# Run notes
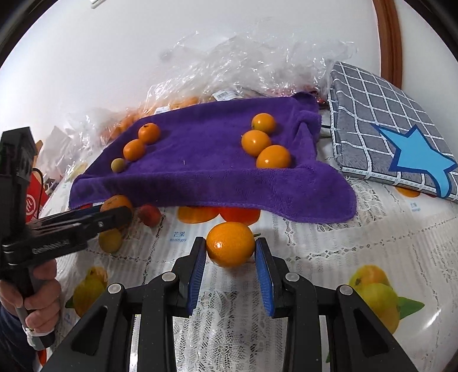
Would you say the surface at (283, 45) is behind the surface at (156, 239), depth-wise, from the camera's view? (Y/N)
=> Y.
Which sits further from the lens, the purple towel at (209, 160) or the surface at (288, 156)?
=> The purple towel at (209, 160).
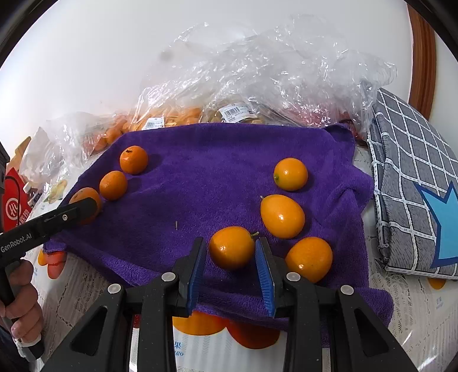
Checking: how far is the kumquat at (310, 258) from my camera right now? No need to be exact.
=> About 10 cm.
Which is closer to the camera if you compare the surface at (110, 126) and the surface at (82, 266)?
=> The surface at (82, 266).
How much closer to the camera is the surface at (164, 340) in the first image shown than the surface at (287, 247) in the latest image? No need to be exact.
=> 10 cm.
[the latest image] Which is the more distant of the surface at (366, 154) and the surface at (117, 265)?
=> The surface at (366, 154).
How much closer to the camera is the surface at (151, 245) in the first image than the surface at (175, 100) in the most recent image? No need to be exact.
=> 16 cm.
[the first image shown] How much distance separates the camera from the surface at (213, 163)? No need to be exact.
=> About 22 cm.
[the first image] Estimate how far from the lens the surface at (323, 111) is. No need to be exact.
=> About 30 cm.
